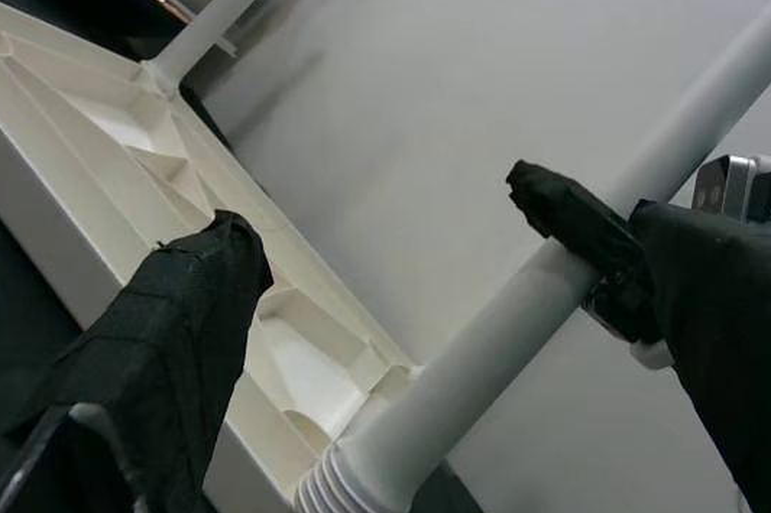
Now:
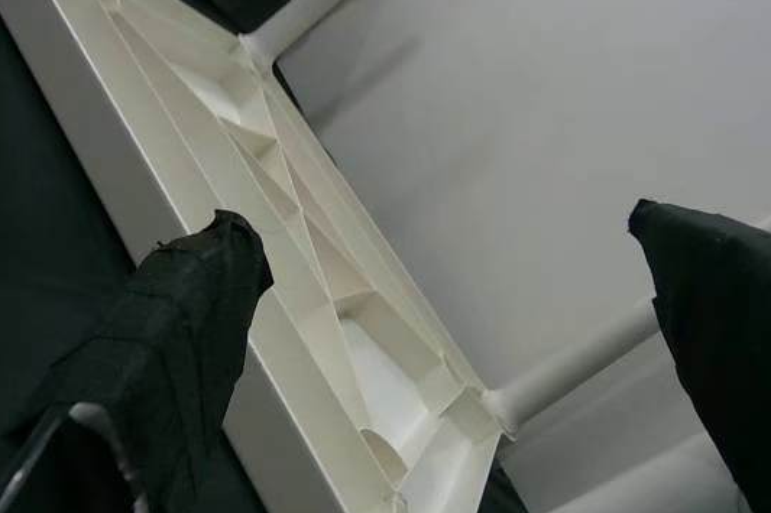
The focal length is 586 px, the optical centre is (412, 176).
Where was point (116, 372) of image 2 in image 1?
on the gripper
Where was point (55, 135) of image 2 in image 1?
out of view
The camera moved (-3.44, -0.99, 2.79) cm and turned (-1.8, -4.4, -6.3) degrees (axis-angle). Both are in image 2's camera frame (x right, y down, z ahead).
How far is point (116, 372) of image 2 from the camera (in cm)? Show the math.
Same point in image 1: it moves with the camera, so can't triangulate
Depth by eye ≈ 6.0 cm
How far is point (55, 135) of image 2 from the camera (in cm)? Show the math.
Same point in image 1: out of view, so can't triangulate
Depth by eye ≈ 29.9 cm
